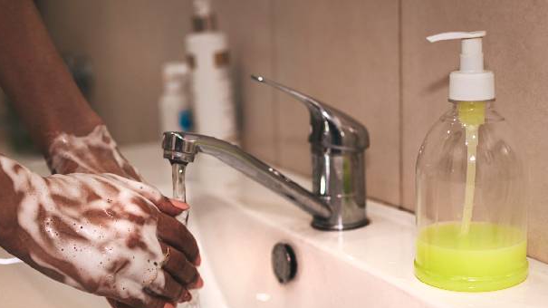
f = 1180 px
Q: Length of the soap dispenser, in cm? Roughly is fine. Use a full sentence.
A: Measured end to end, the soap dispenser is approximately 18 centimetres.
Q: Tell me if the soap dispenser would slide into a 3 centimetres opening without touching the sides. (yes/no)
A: No.
